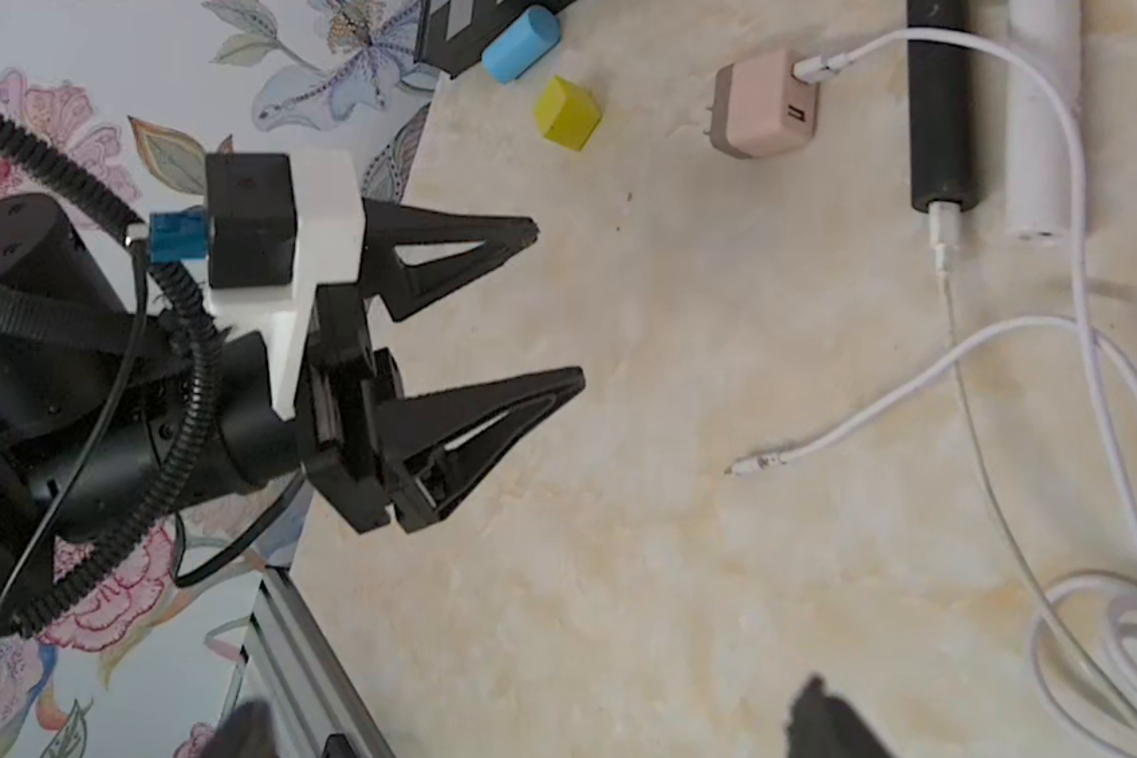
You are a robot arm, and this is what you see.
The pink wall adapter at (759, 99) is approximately 5.1 centimetres in width.
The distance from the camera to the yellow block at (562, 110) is 56.3 centimetres.
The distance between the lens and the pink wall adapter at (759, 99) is 43.4 centimetres.
